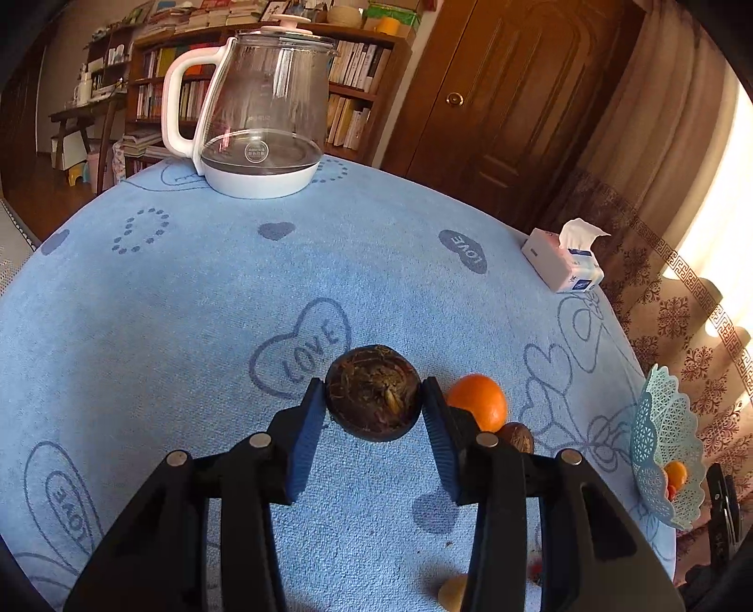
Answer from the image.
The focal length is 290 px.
Does the dark brown round fruit stretch wider than 2 centimeters? Return a boolean.
True
Which one is more in the foreground, the tissue pack or the dark brown round fruit?
The dark brown round fruit
Determine the distance from the dark brown round fruit at [373, 393] to the tissue pack at [565, 261].
34.6 centimeters
